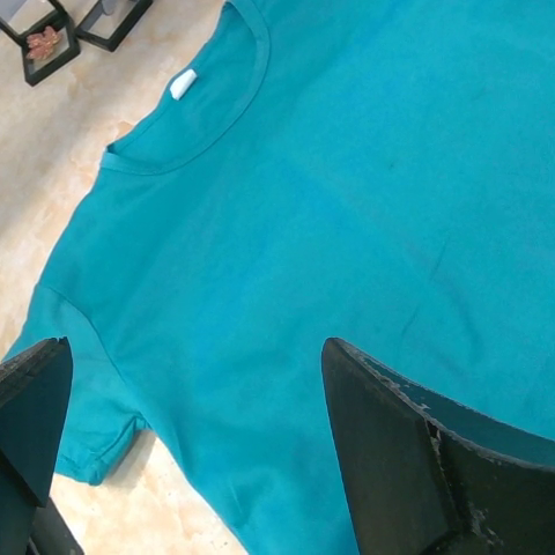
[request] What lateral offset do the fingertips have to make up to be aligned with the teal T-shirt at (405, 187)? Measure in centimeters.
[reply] right by 13.0 cm
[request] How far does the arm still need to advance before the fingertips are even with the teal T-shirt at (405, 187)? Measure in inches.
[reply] approximately 6.6 in
